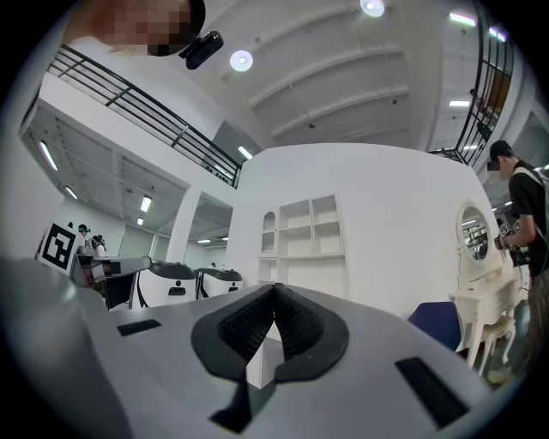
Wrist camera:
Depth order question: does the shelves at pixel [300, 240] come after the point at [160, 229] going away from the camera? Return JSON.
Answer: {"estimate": false}
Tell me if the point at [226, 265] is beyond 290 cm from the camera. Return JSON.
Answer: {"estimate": false}
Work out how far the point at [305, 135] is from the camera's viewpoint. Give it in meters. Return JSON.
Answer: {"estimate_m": 4.334}
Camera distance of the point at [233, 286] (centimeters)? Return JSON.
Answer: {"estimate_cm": 142.2}
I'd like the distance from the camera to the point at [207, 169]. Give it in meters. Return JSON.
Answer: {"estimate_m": 2.324}
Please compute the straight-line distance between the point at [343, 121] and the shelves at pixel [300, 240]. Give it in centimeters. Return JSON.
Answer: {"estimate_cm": 474.6}
